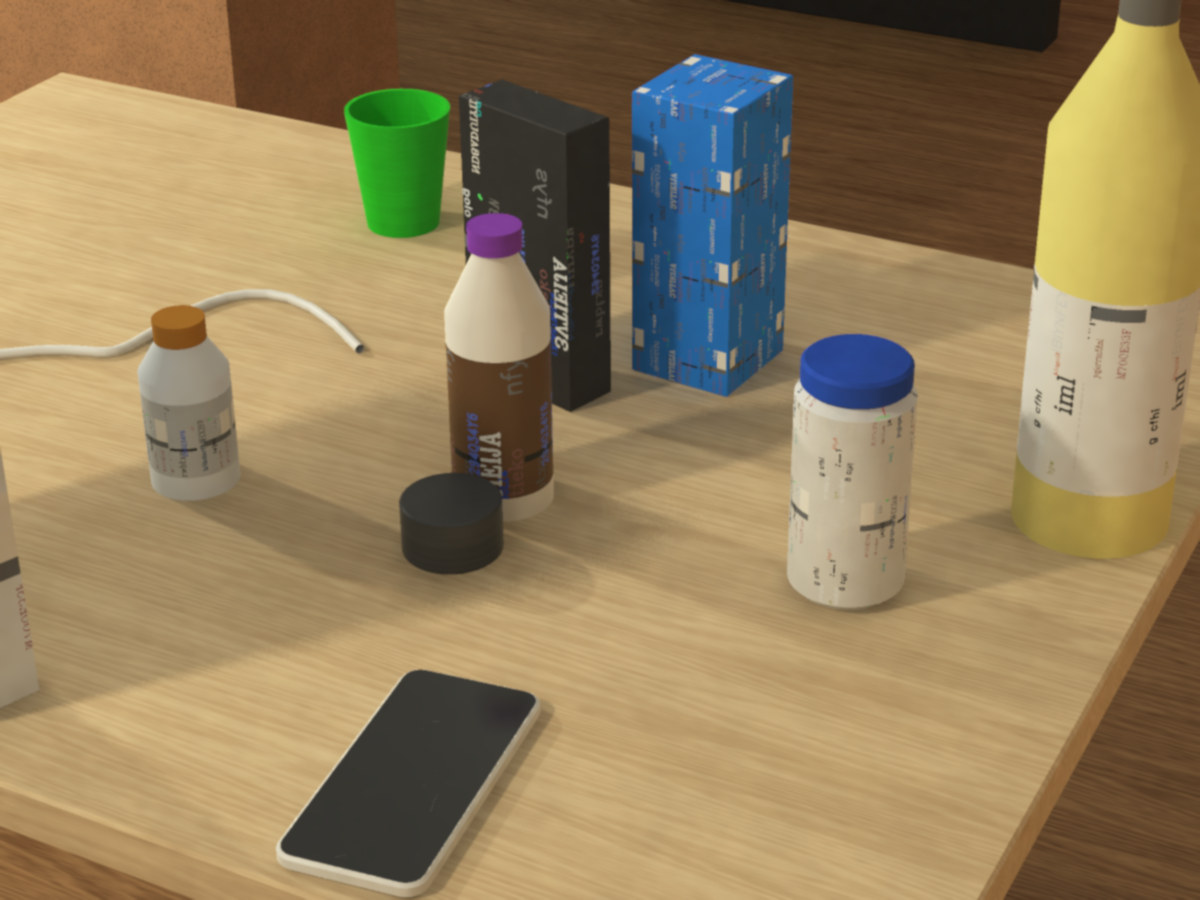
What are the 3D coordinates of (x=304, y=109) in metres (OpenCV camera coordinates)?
(-0.293, -0.337, 2.259)

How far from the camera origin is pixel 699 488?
52.05 inches

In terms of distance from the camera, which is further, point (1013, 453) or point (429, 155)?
point (429, 155)

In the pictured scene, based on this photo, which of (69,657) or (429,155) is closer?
(69,657)

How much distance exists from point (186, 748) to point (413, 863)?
15.2 centimetres

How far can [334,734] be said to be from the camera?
1.123 meters

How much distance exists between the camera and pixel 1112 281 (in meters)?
1.172

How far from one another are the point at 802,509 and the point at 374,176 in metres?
0.531

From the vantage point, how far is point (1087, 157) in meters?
1.148

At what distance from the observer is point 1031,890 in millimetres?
2124

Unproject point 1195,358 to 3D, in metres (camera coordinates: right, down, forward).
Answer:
(0.380, -0.058, 1.456)

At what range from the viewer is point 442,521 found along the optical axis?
123.2cm

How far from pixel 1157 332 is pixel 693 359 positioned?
326mm

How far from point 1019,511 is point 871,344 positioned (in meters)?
0.164

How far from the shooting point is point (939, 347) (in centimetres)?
147.2

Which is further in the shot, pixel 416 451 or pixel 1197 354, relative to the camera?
pixel 1197 354

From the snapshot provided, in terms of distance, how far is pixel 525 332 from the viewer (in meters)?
1.237
